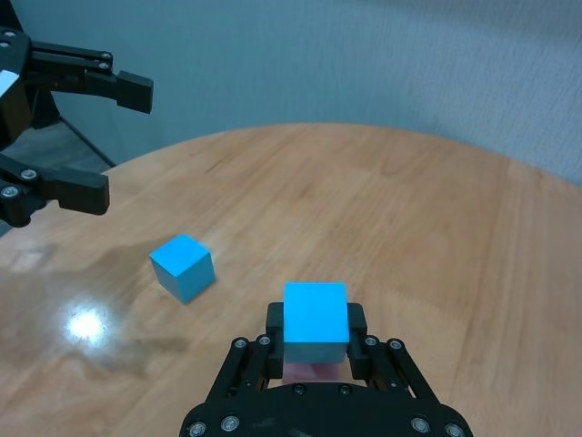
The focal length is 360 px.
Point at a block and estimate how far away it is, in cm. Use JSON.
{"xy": [183, 261], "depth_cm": 24.0}
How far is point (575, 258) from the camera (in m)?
0.285
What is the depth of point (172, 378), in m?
0.213
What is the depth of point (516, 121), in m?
0.375
